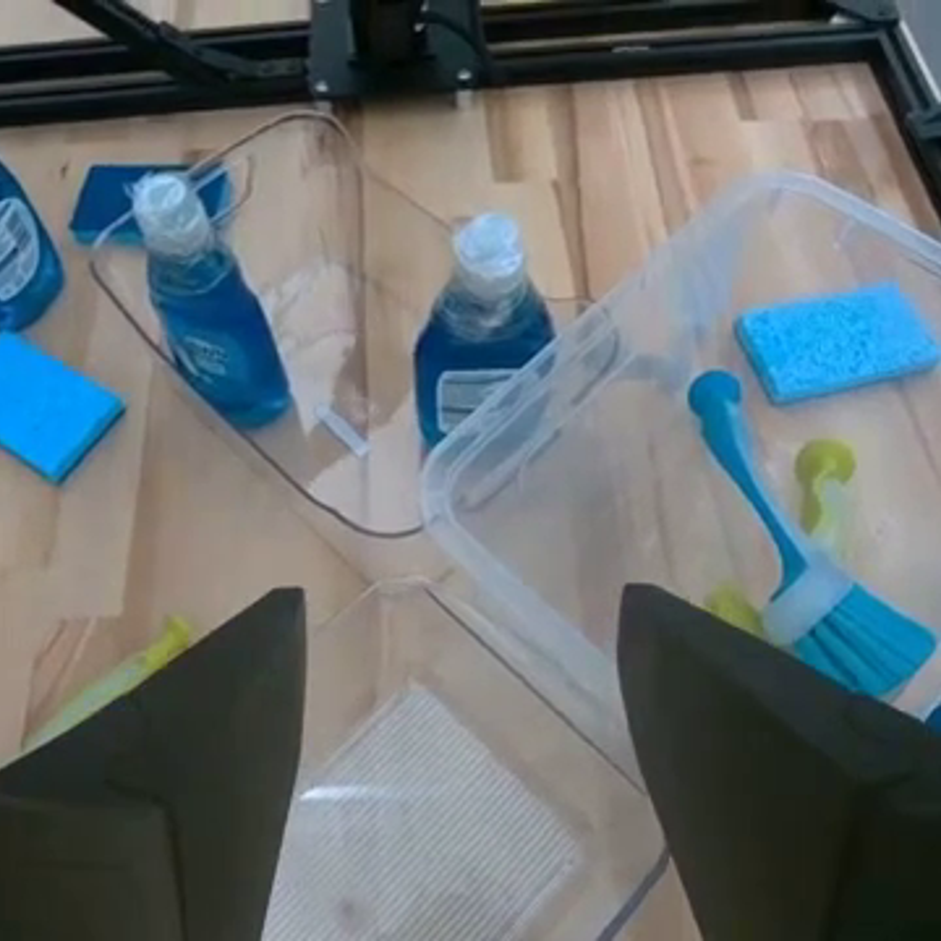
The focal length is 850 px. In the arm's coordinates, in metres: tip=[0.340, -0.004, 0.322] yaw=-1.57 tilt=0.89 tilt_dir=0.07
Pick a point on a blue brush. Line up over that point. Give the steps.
Blue brush: at (842, 628)
Where the gripper would land: (466, 874)
Offset right in the image ~ 0.126 m
Offset up in the image ~ 0.060 m
Image right, in the arm's axes = (cos(yaw), sin(yaw)) = (cos(-1.57), sin(-1.57)) = (0.001, -1.000)
Image up, in the arm's axes = (-sin(yaw), cos(yaw)) = (1.000, 0.001)
Move = offset right * image right + offset up * image up = 0.126 * (0.001, -1.000) + 0.060 * (1.000, 0.001) = (0.060, -0.126) m
Target = tip + move = (0.340, -0.004) + (0.060, -0.126) = (0.400, -0.130) m
Length of the move = sqrt(0.060**2 + (-0.126)**2) = 0.140 m
Lined up before the move (within 0.02 m)? 0.140 >= 0.02, so no
